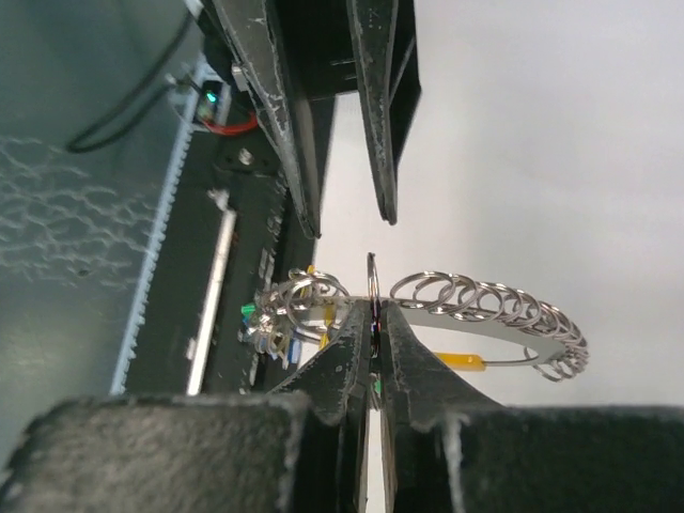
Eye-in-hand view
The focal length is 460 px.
The distance between the lens and the spot at pixel (212, 72) is 56.1 cm.
A straight line from the spot at pixel (30, 50) to the spot at pixel (668, 274) would be 77.6 cm long.
The distance between the lens and the spot at pixel (663, 222) is 48.0 cm.
Between the spot at pixel (212, 72) and the spot at pixel (663, 222), the distance is 54.9 cm.
The image puts the spot at pixel (648, 383) at a depth of 42.5 cm.
Between the spot at pixel (117, 265) and the spot at pixel (30, 50), the one closer to the camera is the spot at pixel (117, 265).
